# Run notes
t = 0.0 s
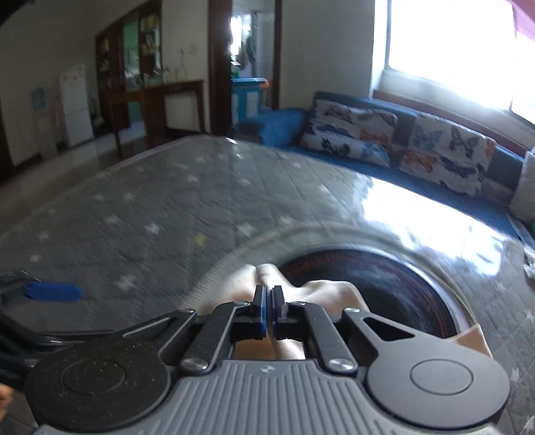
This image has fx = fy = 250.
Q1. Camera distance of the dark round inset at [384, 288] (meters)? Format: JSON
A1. {"estimate_m": 0.252}

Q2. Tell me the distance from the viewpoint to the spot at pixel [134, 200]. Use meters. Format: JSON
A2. {"estimate_m": 0.389}

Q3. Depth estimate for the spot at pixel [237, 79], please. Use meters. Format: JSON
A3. {"estimate_m": 2.900}

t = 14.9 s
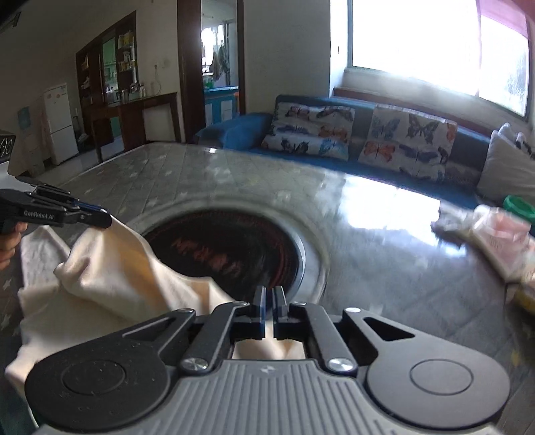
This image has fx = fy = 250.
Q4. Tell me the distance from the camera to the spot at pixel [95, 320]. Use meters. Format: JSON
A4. {"estimate_m": 0.204}

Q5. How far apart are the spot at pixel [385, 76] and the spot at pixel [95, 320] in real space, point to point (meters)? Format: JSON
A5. {"estimate_m": 2.643}

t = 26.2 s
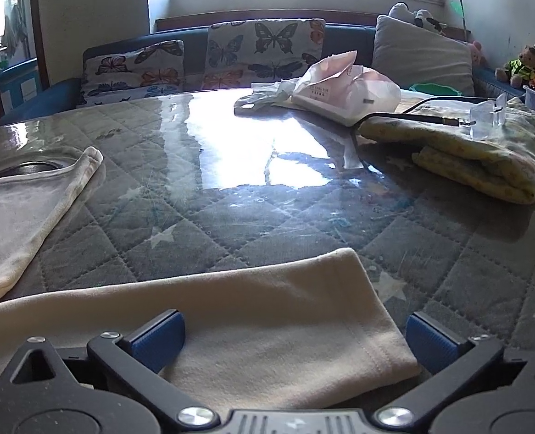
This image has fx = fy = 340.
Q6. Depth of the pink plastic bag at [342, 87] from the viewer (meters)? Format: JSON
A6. {"estimate_m": 0.358}

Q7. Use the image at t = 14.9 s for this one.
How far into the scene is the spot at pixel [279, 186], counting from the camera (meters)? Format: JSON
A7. {"estimate_m": 0.462}

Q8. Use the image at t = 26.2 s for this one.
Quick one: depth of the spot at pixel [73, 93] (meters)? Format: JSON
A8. {"estimate_m": 1.619}

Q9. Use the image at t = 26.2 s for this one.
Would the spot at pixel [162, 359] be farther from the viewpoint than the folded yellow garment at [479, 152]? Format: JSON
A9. {"estimate": false}

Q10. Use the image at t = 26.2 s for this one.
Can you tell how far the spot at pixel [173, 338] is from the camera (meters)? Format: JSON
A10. {"estimate_m": 0.124}

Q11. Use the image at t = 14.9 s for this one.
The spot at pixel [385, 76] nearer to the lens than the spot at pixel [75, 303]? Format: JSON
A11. {"estimate": false}

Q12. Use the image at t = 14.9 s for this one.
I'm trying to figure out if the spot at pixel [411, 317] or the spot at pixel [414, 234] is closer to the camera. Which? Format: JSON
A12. {"estimate": "spot at pixel [411, 317]"}

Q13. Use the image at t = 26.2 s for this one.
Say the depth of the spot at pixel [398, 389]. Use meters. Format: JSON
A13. {"estimate_m": 0.123}

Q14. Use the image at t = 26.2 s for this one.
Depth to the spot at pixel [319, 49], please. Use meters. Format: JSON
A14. {"estimate_m": 1.632}

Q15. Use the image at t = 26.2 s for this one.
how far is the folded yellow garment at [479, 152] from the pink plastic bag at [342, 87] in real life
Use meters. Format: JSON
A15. {"estimate_m": 0.175}

